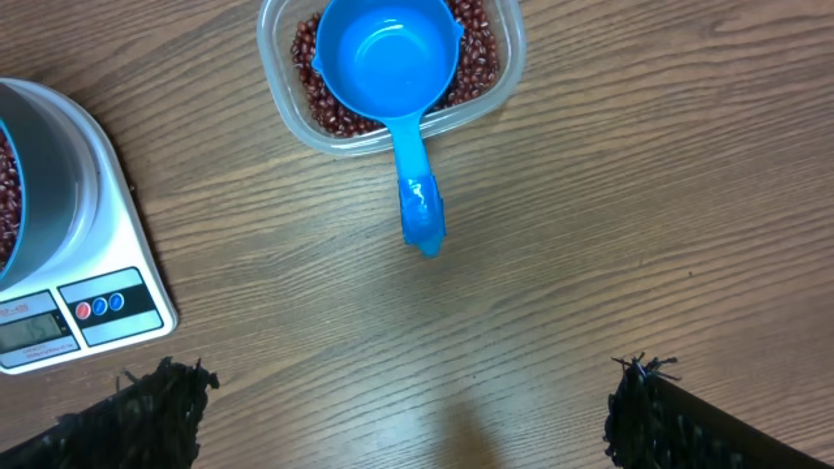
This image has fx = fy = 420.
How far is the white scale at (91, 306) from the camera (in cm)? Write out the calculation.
Actual size ≈ 19.3 cm
Edges: (88, 115), (88, 355)
Apparent size = 355 - 115 = 240 px
Depth = focal length × actual size / apparent size = 420 × 19.3 / 240 = 33.8 cm
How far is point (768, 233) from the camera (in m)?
0.345
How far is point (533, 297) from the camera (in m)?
0.353
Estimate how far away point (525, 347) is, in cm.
35.9
